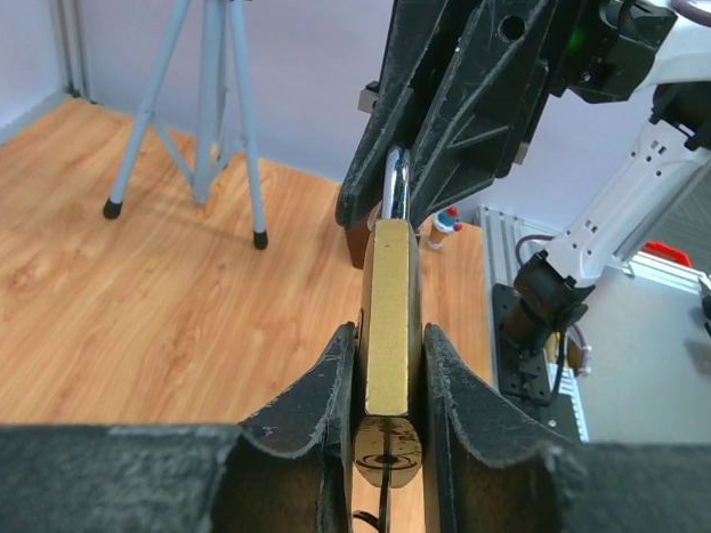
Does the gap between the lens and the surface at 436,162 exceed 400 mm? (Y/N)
N
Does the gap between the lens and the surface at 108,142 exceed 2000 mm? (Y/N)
N
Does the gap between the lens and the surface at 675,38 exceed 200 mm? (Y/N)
Y
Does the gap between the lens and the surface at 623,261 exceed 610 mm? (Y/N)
Y
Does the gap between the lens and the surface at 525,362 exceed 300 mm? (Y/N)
Y
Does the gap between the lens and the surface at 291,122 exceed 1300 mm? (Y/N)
N
